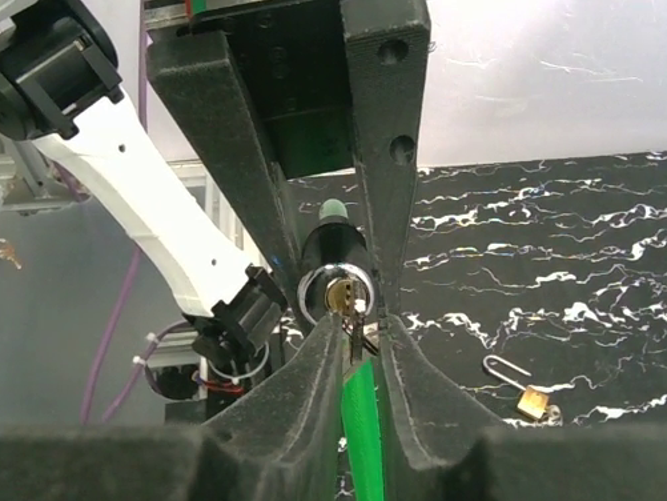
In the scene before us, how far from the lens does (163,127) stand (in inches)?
30.99

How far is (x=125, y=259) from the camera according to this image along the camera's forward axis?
2.396ft

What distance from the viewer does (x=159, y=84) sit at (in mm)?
147

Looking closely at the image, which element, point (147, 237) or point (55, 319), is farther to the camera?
point (55, 319)

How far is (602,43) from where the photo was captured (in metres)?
0.724

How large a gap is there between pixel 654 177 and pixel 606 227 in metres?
0.139

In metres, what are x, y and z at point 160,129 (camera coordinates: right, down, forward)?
(-0.231, -0.162, 0.789)

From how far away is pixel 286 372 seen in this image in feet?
0.337

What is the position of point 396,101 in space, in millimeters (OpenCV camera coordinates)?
(17, -41, 159)

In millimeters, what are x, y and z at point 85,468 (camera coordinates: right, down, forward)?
(-14, 12, 33)

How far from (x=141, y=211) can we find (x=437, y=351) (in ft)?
1.179

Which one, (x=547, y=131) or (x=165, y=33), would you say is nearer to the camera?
(x=165, y=33)

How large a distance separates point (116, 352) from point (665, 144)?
2.702 feet

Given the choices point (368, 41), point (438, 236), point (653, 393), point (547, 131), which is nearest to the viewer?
point (368, 41)

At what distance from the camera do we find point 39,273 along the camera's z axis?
716mm

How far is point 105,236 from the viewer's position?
29.59 inches

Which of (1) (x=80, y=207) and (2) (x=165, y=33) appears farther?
(1) (x=80, y=207)

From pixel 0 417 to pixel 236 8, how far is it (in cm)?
60.5

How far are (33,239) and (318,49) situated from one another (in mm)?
695

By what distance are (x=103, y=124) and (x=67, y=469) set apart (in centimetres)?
44.0

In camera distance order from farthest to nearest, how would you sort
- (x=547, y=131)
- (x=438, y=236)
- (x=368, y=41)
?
(x=547, y=131), (x=438, y=236), (x=368, y=41)

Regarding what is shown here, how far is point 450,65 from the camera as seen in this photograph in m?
0.741

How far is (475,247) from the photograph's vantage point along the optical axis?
73.9 cm
